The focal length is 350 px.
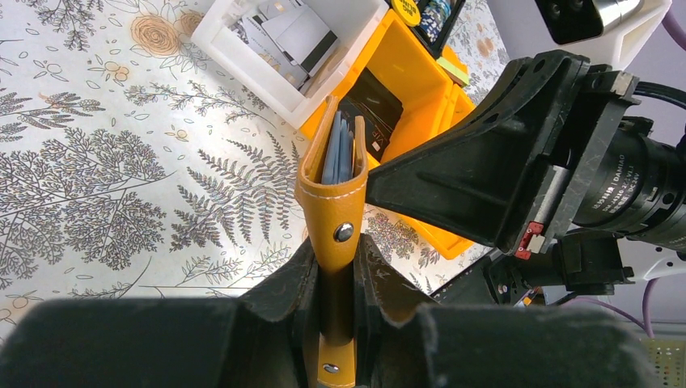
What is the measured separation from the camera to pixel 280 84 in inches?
12.48

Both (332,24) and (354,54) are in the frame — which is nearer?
(354,54)

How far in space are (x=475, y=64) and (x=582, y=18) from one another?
0.521 meters

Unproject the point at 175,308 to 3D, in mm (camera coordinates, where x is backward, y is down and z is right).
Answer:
(-33, 10, -16)

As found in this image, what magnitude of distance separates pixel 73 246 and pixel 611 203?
0.328 m

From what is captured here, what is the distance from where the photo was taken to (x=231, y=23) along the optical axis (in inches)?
13.34

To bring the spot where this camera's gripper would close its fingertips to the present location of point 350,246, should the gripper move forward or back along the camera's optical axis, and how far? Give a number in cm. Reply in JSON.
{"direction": "back", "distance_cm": 4.2}

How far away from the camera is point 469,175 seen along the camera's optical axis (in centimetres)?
18.7

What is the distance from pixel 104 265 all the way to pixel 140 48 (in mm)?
182

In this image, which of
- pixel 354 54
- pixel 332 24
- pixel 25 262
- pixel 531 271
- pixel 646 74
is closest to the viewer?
pixel 25 262

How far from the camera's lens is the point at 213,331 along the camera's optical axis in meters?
0.032

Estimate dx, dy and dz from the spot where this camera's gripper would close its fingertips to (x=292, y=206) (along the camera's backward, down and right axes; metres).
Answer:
(-0.194, -0.010, -0.049)

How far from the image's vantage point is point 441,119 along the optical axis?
398mm

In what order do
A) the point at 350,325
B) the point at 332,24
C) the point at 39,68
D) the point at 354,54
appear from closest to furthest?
the point at 350,325 → the point at 39,68 → the point at 354,54 → the point at 332,24

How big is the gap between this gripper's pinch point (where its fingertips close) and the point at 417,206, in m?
0.062

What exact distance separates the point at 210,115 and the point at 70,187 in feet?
0.403

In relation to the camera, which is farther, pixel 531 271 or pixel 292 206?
pixel 531 271

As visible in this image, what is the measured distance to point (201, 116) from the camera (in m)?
0.310

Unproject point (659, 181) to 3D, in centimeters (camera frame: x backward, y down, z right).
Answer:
(-17.5, -0.8, 16.1)

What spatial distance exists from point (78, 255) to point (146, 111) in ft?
0.400

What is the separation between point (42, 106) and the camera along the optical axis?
0.795 feet

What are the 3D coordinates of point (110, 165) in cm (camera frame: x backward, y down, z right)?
(-25.8, -2.4, -17.6)

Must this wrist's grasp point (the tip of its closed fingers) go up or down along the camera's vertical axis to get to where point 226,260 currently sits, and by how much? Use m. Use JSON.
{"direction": "down", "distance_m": 0.034}

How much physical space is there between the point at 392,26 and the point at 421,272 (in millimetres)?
294

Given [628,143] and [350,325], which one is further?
[628,143]

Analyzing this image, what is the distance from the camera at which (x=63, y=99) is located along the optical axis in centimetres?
25.1

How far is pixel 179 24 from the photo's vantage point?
31.9cm
